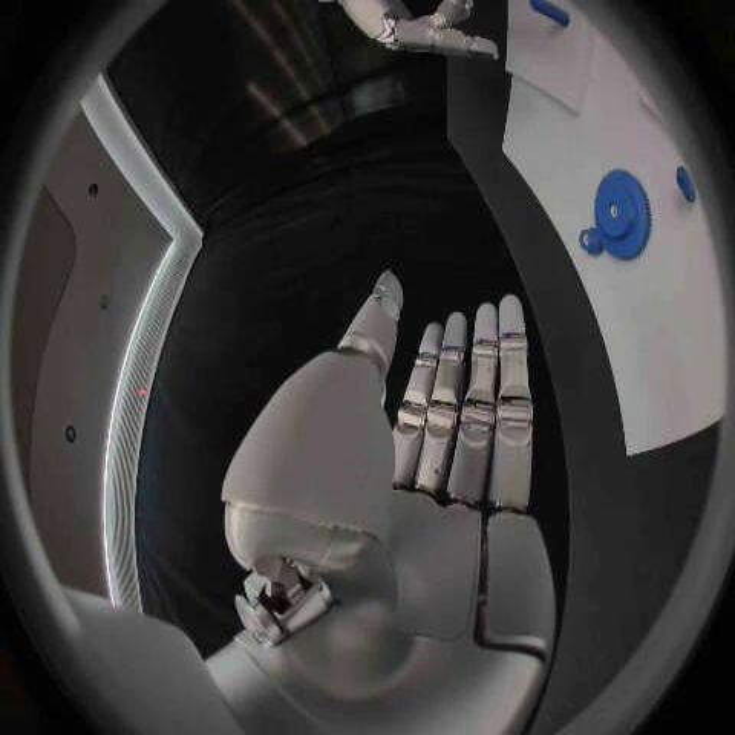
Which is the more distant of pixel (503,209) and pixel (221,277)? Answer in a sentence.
Pixel (221,277) is more distant.
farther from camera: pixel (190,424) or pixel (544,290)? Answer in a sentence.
The more distant is pixel (190,424).
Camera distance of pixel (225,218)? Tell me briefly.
Looks like 1227 mm.
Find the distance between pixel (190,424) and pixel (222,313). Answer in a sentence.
They're about 529 mm apart.
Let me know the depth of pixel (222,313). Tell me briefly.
Around 996 mm.
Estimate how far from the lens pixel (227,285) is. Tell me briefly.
About 1046 mm.
